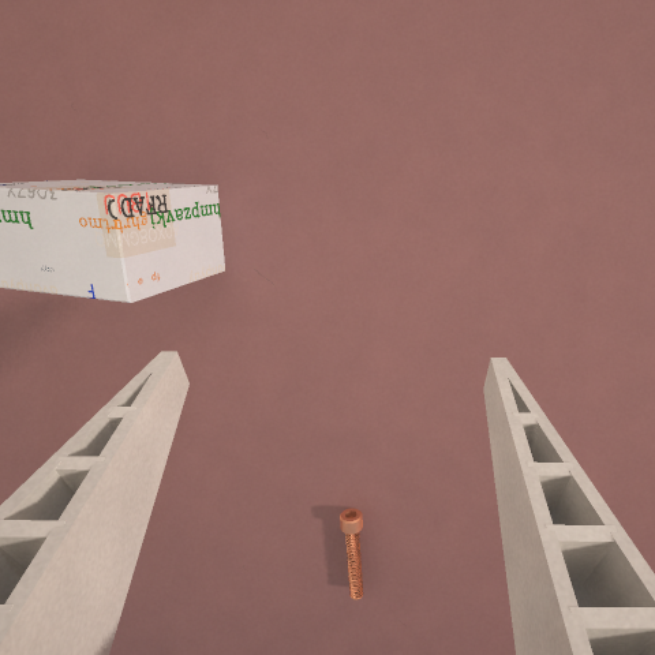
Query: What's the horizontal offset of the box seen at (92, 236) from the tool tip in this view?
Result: Roughly 4.1 in to the left for the box seen at (92, 236).
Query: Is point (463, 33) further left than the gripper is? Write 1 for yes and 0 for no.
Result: 0
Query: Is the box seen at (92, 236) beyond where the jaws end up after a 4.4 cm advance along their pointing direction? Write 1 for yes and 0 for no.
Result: 1
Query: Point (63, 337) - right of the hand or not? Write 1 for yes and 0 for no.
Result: 0
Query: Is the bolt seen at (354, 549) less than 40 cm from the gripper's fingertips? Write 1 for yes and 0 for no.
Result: 1
